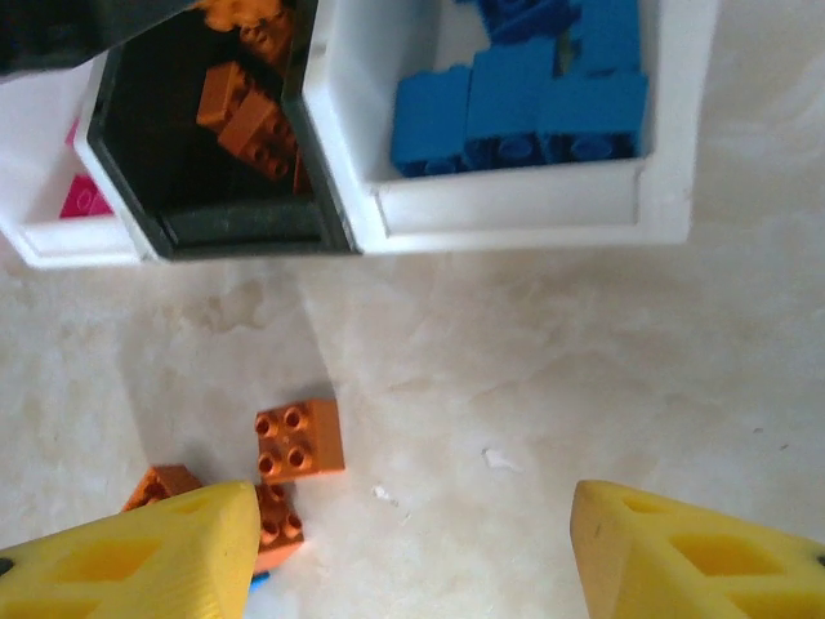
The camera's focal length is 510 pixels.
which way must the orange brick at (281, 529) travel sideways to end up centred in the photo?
right
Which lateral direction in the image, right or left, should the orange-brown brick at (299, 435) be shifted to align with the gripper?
right
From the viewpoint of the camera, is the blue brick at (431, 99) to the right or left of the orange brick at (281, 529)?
right
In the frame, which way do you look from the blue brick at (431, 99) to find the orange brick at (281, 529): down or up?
down
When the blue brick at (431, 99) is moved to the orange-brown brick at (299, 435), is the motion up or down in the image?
down
